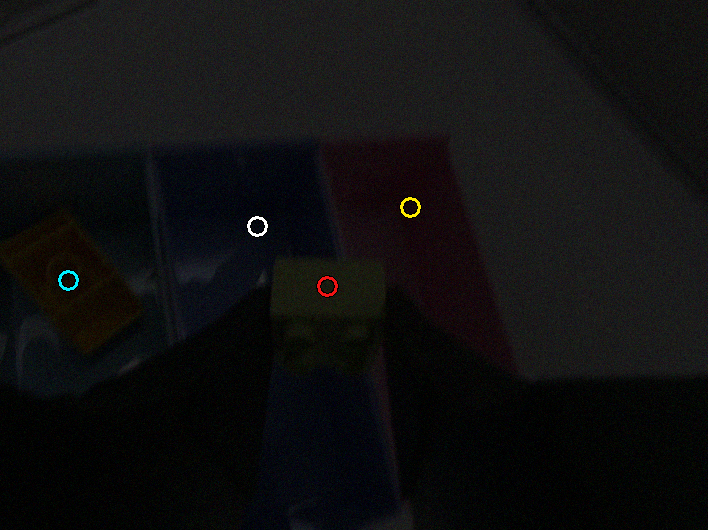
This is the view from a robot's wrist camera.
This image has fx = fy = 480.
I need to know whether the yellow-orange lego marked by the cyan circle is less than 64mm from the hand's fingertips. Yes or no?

no

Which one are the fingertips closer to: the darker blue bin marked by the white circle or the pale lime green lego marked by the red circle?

the pale lime green lego

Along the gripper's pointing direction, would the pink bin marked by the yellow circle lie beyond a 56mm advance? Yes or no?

yes

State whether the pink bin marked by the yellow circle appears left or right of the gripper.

right

